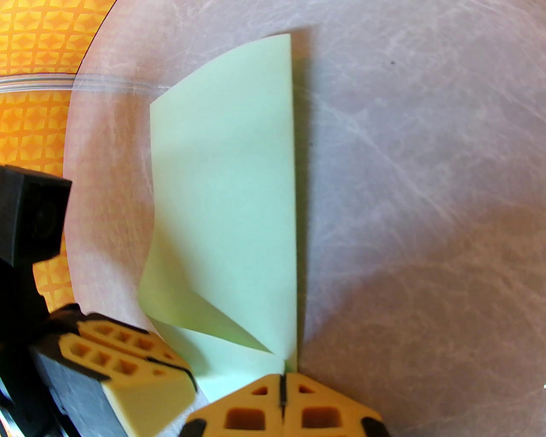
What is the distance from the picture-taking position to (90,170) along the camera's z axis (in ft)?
0.836

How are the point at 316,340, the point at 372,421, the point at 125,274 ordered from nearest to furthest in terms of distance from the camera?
the point at 372,421 < the point at 316,340 < the point at 125,274

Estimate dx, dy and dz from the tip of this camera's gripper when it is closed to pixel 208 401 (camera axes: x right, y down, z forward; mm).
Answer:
(-39, 42, 43)

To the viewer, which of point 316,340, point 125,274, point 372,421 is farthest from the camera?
point 125,274

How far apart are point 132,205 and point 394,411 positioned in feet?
0.582

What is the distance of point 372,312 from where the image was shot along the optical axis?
70 millimetres

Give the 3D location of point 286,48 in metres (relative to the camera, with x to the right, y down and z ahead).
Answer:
(0.003, -0.058, 0.075)

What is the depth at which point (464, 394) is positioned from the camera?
5.2 cm

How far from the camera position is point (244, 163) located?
0.090 m

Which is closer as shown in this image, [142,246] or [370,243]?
[370,243]

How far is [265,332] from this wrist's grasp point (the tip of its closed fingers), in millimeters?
17

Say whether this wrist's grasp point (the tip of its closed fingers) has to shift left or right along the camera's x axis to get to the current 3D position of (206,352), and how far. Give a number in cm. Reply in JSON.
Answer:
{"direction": "left", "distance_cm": 3.4}

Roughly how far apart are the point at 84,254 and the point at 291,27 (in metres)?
0.367

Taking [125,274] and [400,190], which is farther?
[125,274]

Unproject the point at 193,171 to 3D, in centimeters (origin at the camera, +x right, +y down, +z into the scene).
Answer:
(-3.4, -2.5, 10.9)

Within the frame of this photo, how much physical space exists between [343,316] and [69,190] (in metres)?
0.137

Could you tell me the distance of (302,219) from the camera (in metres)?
0.081

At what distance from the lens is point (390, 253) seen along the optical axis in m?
0.065

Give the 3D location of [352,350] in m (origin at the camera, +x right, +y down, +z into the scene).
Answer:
(0.021, 0.033, 0.074)

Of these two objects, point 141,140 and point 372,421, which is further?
point 141,140

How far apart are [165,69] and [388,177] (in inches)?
5.36

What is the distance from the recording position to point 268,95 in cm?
7.9

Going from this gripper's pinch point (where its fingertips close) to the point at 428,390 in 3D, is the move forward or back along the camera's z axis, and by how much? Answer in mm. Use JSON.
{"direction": "back", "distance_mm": 31}

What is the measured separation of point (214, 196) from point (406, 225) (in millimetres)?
67

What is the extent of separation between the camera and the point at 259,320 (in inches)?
3.78

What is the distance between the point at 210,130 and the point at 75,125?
1.411ft

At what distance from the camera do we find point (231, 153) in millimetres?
92
